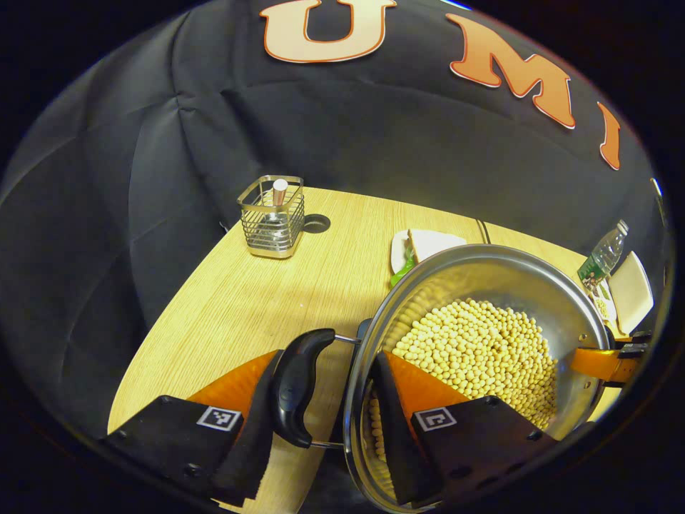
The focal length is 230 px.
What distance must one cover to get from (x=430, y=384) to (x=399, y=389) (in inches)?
0.66

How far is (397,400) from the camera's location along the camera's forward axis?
81 millimetres

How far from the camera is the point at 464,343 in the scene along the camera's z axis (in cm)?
16.4

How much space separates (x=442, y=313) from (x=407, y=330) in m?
0.042

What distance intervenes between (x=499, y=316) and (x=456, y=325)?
2.45 inches

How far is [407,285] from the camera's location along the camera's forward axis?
15.1cm

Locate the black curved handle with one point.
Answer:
(297, 385)

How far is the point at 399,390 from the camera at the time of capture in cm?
8.7

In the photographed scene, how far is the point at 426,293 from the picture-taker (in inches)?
6.84

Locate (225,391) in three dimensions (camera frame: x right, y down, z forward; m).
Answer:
(-0.055, 0.074, 0.079)

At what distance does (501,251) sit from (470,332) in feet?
0.297

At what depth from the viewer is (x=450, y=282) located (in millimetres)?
180

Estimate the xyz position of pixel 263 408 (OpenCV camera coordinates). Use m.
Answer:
(-0.034, 0.079, 0.076)

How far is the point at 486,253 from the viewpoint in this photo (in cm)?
17.5

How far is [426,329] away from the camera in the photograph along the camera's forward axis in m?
0.174
